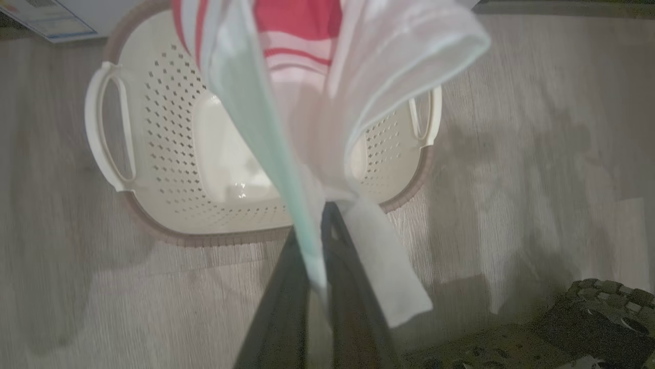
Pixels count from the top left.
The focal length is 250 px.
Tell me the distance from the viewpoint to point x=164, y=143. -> Somewhere near 31.4 cm.
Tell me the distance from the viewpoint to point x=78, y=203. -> Somewhere near 37.2 cm.
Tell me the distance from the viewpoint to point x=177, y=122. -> Somewhere near 34.6 cm.
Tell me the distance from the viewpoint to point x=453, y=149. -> Somewhere near 42.9 cm.
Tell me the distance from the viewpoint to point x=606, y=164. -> Somewhere near 46.0 cm.
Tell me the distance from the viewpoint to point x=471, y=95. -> Somewhere near 43.4 cm.
